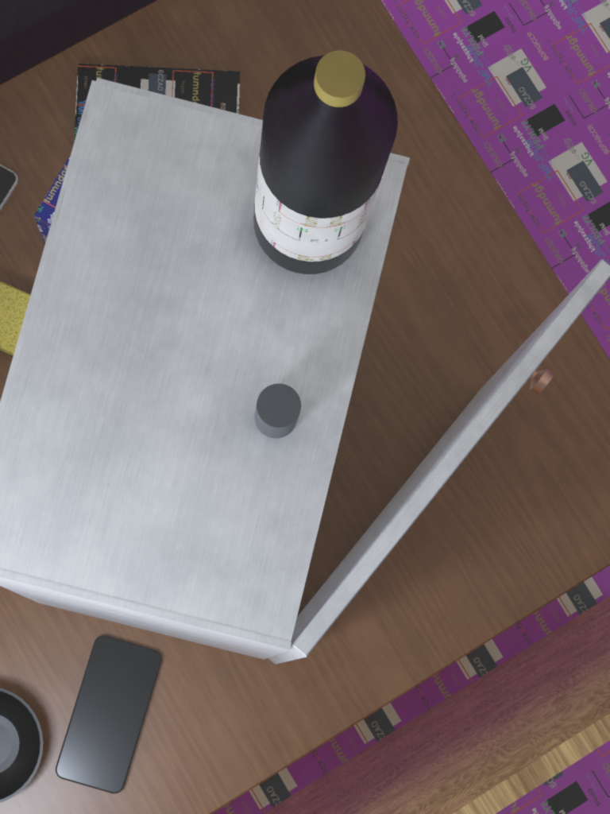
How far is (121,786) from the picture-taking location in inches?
68.35

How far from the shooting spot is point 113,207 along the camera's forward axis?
1.257 metres

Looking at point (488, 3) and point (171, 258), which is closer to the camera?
point (171, 258)

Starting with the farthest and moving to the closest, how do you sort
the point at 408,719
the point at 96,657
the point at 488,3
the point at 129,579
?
the point at 488,3, the point at 408,719, the point at 96,657, the point at 129,579

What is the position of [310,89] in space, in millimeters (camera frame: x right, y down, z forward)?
(3, -196, 984)

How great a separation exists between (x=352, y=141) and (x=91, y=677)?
3.030ft

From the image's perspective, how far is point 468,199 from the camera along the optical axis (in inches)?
74.07

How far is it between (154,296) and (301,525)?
213mm

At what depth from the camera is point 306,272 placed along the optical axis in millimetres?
1250

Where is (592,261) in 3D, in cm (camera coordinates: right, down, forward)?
(46.3, -23.5, 256.6)

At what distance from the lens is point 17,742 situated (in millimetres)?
1741

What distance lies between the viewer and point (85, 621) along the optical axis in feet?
5.814

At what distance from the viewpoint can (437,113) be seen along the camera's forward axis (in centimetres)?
189.7

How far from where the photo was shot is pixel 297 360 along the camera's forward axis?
49.00 inches

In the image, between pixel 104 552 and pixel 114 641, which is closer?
pixel 104 552

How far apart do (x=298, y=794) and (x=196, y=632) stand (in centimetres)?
106.4

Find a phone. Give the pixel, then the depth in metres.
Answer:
(108, 715), 1.748 metres

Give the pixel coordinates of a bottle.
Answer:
(321, 160)

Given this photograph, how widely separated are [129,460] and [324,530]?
61.0cm
